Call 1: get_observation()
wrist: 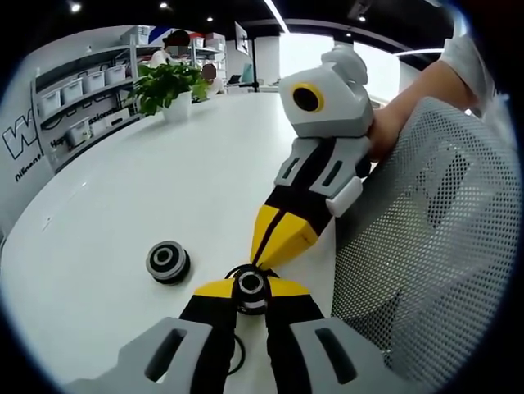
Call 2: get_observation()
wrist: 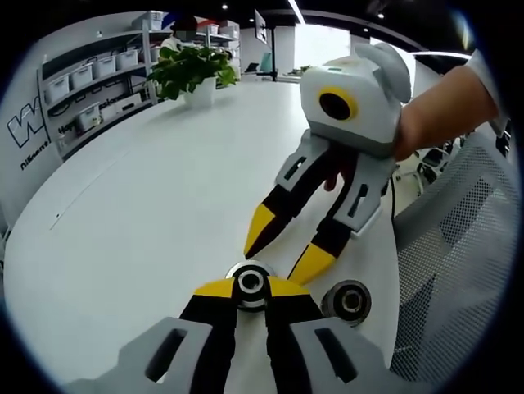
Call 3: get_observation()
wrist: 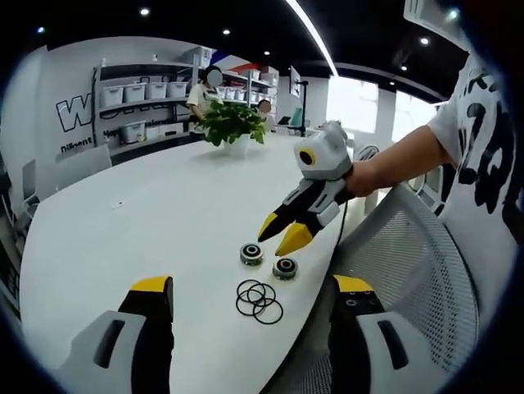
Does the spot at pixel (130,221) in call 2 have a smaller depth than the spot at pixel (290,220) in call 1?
Nope.
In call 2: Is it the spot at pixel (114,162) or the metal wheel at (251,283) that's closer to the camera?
The metal wheel at (251,283).
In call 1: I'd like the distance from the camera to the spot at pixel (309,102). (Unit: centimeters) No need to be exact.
12 centimeters.
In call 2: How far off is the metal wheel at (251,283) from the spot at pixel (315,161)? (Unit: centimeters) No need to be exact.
12 centimeters.
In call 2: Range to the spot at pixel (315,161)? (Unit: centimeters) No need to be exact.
14 centimeters.
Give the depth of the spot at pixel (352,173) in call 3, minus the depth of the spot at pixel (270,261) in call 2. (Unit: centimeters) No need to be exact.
8 centimeters.
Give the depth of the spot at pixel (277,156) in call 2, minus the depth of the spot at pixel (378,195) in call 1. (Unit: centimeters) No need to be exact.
13 centimeters.
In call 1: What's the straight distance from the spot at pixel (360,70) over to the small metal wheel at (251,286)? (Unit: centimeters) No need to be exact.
20 centimeters.
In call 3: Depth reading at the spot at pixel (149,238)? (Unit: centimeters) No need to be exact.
33 centimeters.
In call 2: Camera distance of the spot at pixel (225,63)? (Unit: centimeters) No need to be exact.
52 centimeters.
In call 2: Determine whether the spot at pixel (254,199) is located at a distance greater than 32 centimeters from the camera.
Nope.
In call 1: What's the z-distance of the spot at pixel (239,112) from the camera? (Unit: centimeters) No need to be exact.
69 centimeters.
